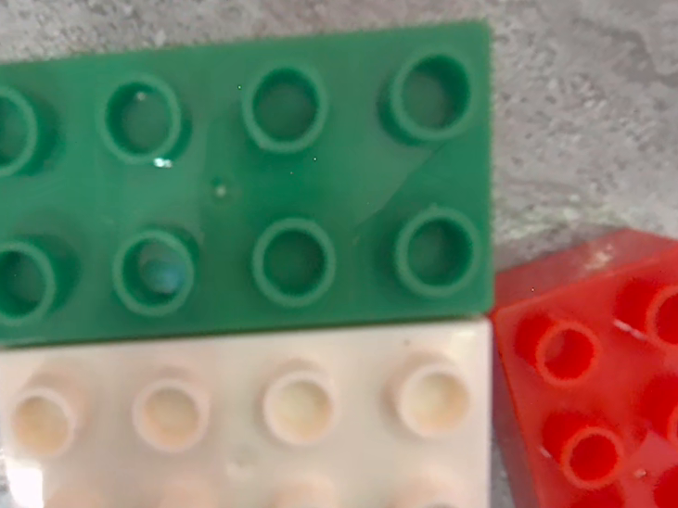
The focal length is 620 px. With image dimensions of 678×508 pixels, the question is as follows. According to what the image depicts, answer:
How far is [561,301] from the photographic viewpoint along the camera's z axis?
4.01 inches

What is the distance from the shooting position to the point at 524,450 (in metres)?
0.106

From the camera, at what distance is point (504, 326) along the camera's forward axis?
102mm

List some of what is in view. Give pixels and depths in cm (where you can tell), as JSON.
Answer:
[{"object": "red brick", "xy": [630, 450], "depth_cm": 10.6}, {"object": "cream brick", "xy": [240, 460]}]

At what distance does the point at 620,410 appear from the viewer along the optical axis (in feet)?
0.345

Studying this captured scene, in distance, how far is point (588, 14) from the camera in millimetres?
115

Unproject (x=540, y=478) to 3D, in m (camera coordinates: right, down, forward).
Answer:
(0.032, 0.034, 0.106)

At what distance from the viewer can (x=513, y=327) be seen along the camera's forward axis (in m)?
0.102

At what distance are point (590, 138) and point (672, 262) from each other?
26 mm

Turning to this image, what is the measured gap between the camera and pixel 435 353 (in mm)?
77

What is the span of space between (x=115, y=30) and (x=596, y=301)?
0.089 meters

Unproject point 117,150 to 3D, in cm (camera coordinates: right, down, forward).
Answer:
(-2.4, -1.0, 6.6)

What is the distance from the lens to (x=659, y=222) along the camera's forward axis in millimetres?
122

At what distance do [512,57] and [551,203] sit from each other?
0.081 feet
